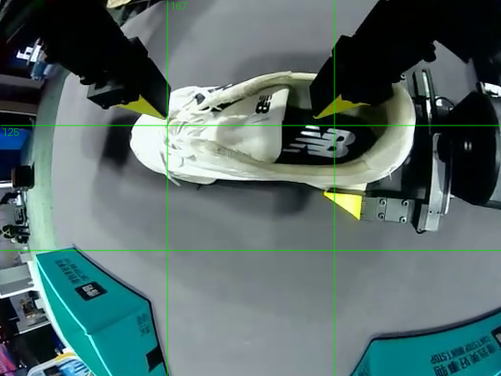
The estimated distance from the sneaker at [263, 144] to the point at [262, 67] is 6 inches.
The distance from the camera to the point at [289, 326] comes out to 9 inches.
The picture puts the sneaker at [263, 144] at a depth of 5 inches.
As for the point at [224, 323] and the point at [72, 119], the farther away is the point at [72, 119].
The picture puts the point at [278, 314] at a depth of 9 inches.
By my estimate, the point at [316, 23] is 7 inches from the camera.
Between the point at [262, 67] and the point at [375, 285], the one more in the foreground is the point at [375, 285].
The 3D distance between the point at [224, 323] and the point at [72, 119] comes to 25 inches.
